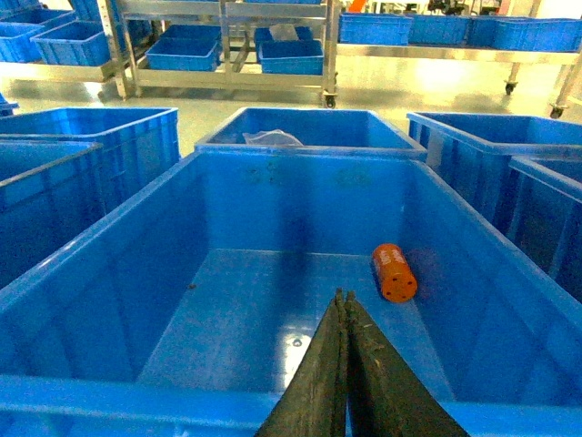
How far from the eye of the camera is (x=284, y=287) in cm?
49.2

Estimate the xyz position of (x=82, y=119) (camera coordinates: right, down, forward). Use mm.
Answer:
(-574, -286, 967)

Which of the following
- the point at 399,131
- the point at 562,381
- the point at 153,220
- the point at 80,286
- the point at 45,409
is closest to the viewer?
the point at 45,409

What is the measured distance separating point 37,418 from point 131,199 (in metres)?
0.22

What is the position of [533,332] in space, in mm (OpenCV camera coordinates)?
(147, 66, 227)

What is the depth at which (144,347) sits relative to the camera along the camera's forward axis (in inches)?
14.19

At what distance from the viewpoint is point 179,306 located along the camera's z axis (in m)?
0.45

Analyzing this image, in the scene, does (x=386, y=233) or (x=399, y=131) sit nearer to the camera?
(x=386, y=233)

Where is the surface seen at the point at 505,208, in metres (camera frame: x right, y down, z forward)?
(0.318, -0.029, 0.558)

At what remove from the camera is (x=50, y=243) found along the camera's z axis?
0.45 metres

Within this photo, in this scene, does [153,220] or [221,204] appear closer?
[153,220]

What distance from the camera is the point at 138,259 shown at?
33.8 cm

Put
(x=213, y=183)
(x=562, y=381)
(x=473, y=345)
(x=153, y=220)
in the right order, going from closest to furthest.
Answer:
(x=562, y=381) < (x=473, y=345) < (x=153, y=220) < (x=213, y=183)

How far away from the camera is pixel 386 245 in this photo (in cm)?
51.0

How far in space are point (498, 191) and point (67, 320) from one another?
1.862 ft

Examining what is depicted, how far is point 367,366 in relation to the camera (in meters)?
0.07

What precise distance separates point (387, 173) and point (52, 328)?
427mm

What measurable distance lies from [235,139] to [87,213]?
33.4 cm

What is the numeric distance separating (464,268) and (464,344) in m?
0.07

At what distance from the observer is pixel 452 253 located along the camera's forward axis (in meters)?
0.35

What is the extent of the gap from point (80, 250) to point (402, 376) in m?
0.25

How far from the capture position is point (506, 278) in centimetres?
26.0

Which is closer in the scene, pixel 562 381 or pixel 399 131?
pixel 562 381
